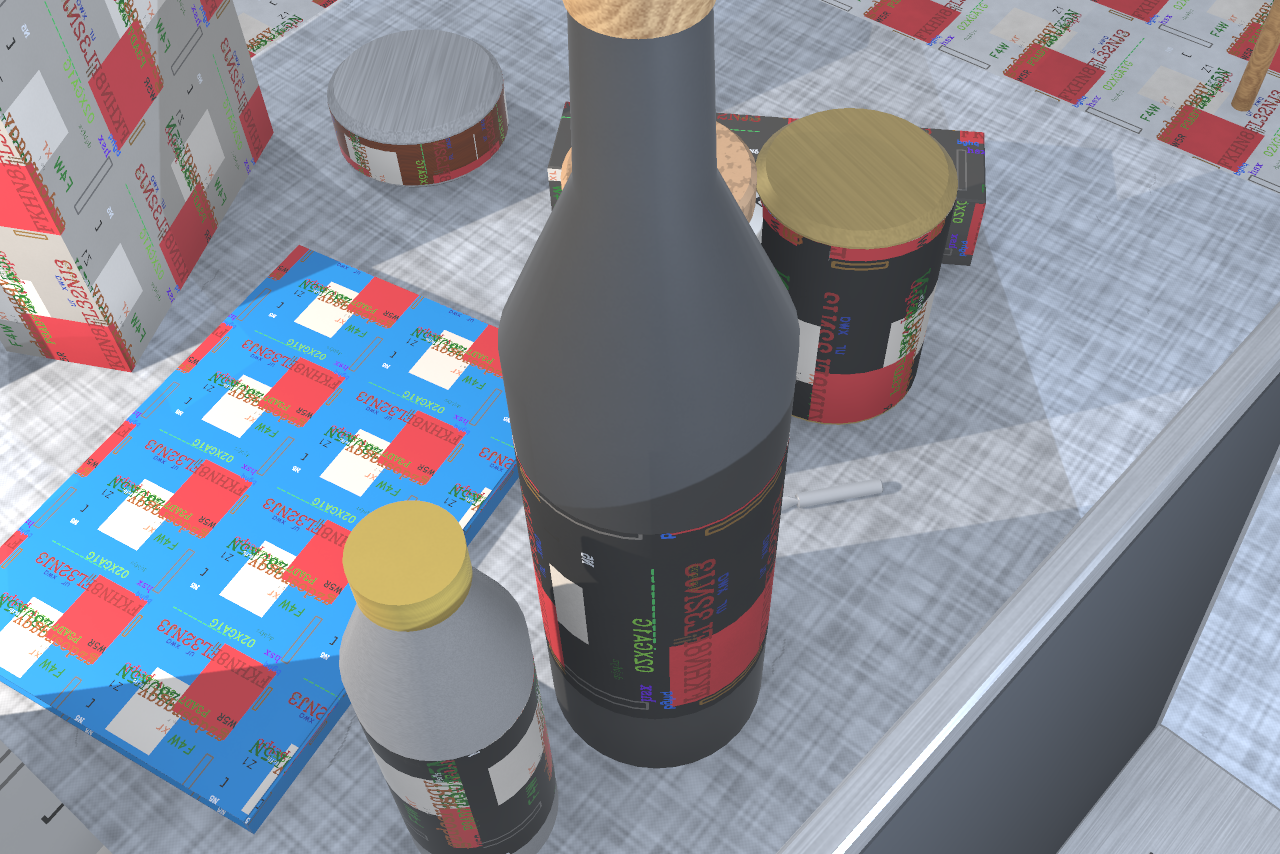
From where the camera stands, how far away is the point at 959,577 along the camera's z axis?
1.638 feet

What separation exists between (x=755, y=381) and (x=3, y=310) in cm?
38.5

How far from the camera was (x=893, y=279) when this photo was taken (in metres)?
0.47

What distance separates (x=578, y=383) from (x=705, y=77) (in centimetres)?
7.8

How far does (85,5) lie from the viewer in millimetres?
496

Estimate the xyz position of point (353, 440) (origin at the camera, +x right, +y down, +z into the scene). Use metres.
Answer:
(-0.116, 0.005, 0.531)

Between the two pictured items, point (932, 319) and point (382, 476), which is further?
point (932, 319)

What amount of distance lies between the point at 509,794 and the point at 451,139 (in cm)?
33.6

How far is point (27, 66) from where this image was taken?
0.47 m

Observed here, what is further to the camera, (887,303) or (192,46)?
(192,46)

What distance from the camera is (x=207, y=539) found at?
50.4 centimetres

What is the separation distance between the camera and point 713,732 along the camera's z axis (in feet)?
1.46

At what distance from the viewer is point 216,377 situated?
0.55 m

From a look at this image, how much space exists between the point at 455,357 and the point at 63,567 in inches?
6.82

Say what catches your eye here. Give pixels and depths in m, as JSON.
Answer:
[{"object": "book", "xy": [248, 527], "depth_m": 0.507}]

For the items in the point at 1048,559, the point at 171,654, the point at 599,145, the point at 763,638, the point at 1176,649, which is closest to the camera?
the point at 1048,559

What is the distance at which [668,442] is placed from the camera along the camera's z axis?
307 mm

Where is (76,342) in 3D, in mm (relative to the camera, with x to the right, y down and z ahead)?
(-240, -36, 560)
